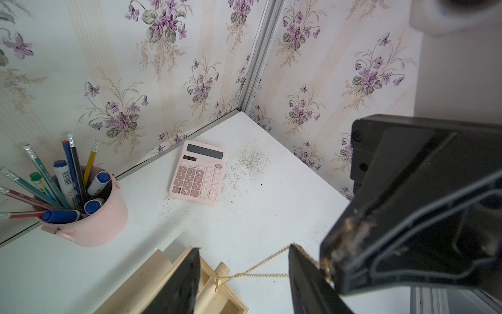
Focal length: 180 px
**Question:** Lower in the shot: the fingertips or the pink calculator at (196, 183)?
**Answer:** In the shot, the fingertips appear lower than the pink calculator at (196, 183).

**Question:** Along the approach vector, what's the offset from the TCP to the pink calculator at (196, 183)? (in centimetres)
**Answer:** 29.7 centimetres more.

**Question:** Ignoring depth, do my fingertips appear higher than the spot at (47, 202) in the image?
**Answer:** No.

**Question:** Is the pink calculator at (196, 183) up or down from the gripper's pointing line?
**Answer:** Move the gripper down.

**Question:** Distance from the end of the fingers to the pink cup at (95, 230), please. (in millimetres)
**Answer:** Something like 311 millimetres.

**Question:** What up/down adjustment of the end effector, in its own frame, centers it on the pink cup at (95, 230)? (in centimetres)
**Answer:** Move the gripper 13.9 centimetres down.

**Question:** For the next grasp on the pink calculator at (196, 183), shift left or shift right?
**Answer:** Left, as far as I can tell.

